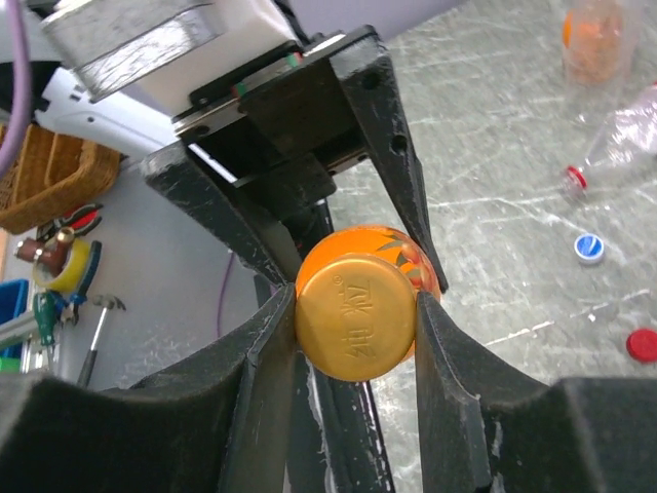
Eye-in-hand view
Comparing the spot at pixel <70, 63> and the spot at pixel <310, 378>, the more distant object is the spot at pixel <310, 378>.
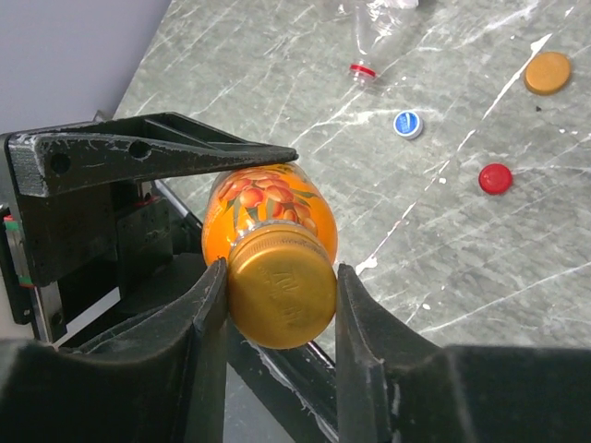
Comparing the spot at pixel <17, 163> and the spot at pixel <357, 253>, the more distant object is the spot at pixel <357, 253>.
